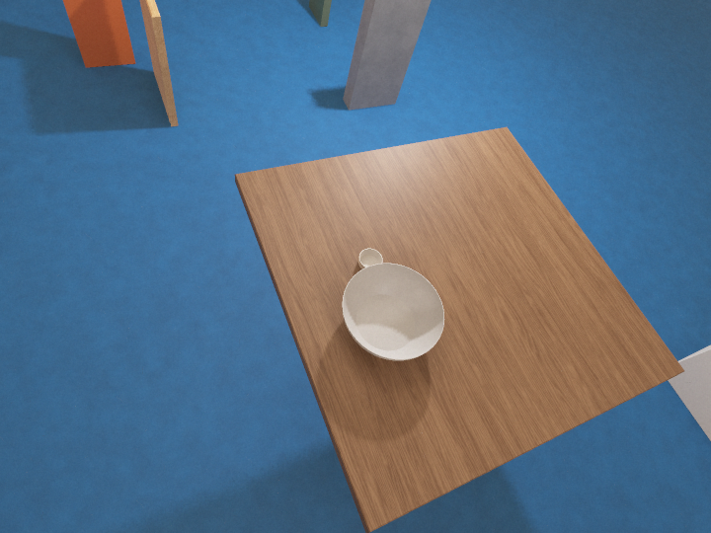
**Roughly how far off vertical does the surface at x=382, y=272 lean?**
27 deg

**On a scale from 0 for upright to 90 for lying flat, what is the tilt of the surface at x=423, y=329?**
41 deg

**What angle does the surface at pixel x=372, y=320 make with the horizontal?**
0 deg

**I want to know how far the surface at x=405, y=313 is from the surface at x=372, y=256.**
6.1 in

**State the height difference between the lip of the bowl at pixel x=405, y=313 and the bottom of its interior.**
2.6 in

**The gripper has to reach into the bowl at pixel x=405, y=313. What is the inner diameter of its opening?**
8.2 in

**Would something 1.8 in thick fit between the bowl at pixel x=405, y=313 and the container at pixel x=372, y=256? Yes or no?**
no

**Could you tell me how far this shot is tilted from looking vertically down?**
33 deg

